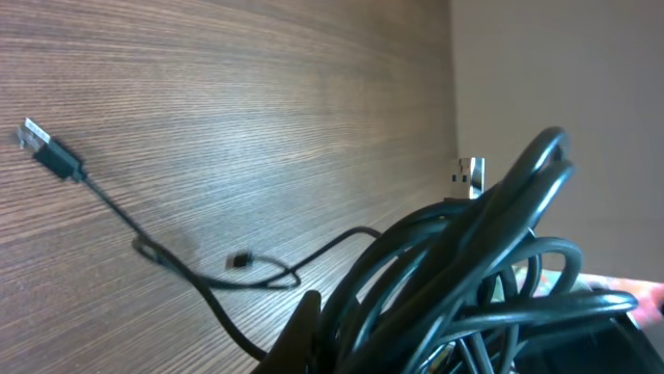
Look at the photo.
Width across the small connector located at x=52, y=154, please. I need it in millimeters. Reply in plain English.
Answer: Measured across, the small connector located at x=52, y=154 comes to 15 millimeters.
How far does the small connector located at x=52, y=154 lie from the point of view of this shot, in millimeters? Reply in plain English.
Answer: The z-distance from the camera to the small connector located at x=52, y=154 is 201 millimeters.
